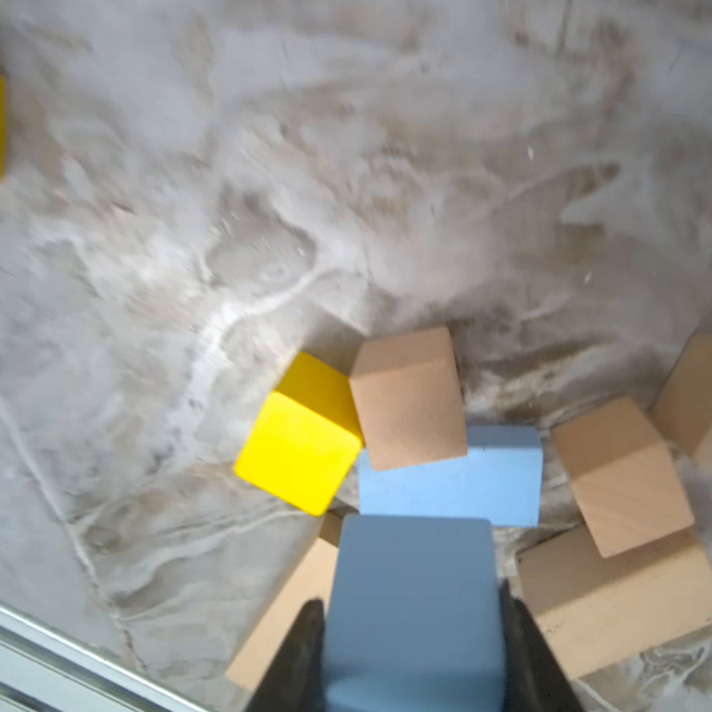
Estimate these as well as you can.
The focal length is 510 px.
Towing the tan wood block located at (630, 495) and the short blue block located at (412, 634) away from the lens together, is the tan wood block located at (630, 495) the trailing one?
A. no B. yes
A
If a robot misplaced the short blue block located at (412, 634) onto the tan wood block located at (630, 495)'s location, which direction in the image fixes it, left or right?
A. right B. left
B
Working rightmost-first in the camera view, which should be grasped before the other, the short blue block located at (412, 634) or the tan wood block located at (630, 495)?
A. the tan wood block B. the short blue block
A
